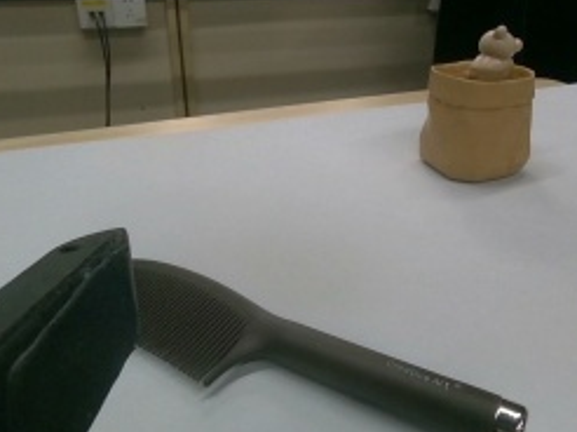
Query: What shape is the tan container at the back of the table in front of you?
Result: It is roughly cylindrical, with a folded rim at the top.
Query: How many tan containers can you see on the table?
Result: There is one tan container on the table.
Query: Ignore everything else; how wide is the item at (x=479, y=118)? Use a full sentence.
Result: The width of the item at (x=479, y=118) is 7.5 cm.
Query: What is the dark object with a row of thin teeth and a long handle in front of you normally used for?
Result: Combing hair
